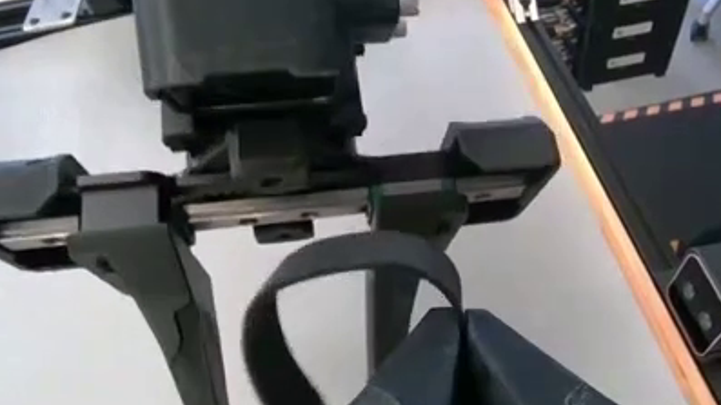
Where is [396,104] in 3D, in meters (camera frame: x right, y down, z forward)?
(0.029, -0.075, 0.460)

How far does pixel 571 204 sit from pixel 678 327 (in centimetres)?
10.3

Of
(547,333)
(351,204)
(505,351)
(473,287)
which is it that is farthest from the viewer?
(473,287)

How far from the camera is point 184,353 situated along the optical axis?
0.171 metres

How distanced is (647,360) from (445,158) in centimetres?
19.3

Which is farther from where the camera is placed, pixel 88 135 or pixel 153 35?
pixel 88 135

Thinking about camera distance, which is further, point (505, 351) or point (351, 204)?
point (351, 204)

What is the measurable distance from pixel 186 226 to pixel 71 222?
0.032 meters

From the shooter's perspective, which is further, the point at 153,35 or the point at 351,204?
the point at 351,204

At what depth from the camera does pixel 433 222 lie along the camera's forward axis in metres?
0.180

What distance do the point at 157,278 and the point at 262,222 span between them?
0.040 m

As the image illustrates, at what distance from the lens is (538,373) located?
7.5 centimetres

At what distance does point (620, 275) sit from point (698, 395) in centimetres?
7.9

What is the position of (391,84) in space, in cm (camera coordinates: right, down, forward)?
(2.6, -9.4, 47.6)

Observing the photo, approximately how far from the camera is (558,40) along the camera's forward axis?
66.3 cm

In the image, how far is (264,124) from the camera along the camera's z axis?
17.4 centimetres

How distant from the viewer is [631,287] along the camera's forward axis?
329mm

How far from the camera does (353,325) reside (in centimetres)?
34.2

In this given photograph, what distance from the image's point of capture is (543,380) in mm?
73

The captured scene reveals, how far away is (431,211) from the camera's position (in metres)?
0.178

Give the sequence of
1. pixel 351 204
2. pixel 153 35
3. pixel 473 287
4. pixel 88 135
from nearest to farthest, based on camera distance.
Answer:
pixel 153 35 → pixel 351 204 → pixel 473 287 → pixel 88 135

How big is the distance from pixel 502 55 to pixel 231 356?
31.4cm

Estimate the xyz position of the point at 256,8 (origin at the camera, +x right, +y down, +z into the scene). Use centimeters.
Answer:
(-2.2, -4.2, 13.3)
